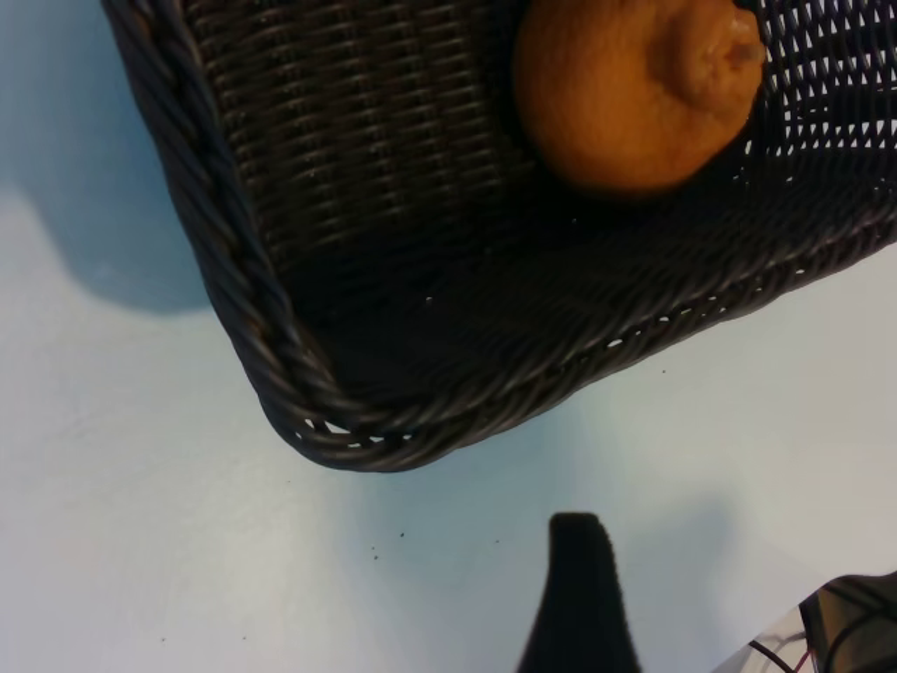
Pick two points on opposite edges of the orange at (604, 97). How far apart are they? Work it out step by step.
Real size ≈ 7.1 cm
Edges: (516, 97), (754, 97)
Apparent size = 754 - 516 = 238 px
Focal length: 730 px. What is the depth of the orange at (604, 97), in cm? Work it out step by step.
Depth = focal length · real size / apparent size = 730 · 7.1 / 238 = 21.8 cm
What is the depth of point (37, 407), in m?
0.198
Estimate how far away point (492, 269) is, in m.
0.239
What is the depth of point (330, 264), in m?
0.218
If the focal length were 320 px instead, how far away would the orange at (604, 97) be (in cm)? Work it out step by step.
Depth = focal length · real size / apparent size = 320 · 7.1 / 238 = 9.5 cm
